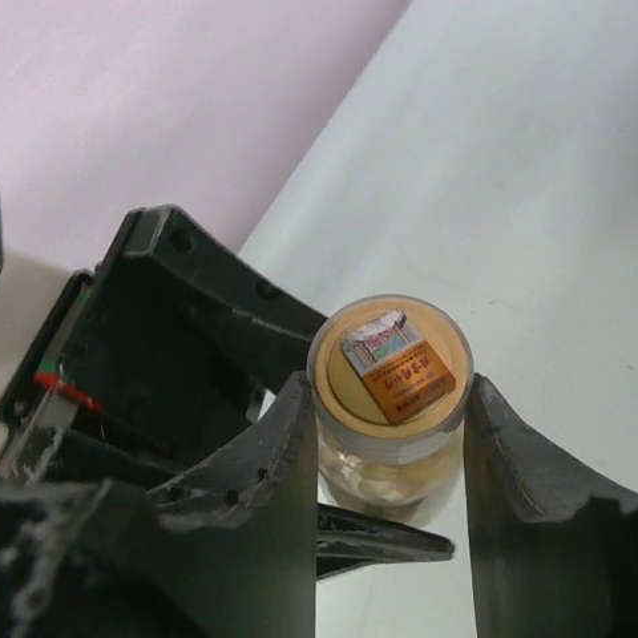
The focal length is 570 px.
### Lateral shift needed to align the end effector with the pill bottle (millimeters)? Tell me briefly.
Maybe 2 mm left.

